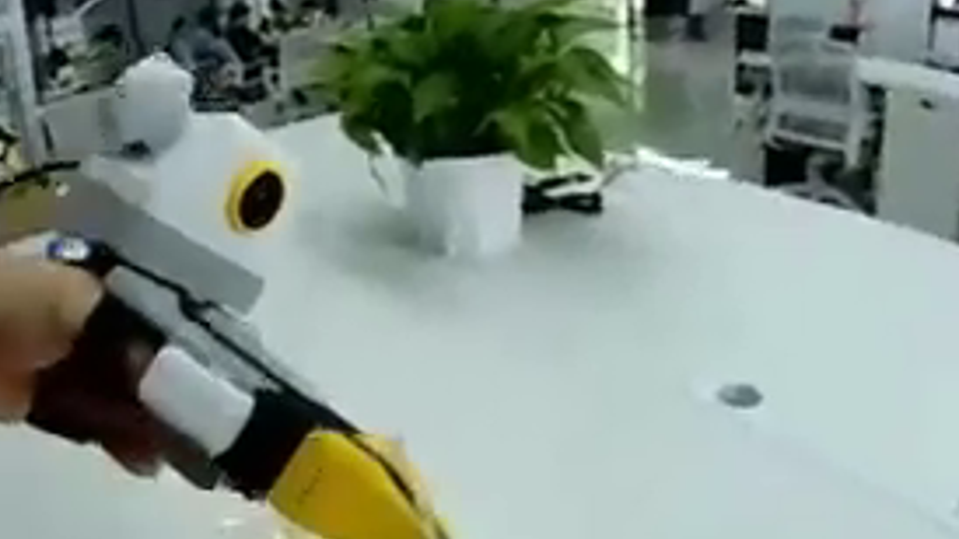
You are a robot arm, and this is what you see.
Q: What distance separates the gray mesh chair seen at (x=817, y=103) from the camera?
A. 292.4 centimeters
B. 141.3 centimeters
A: A
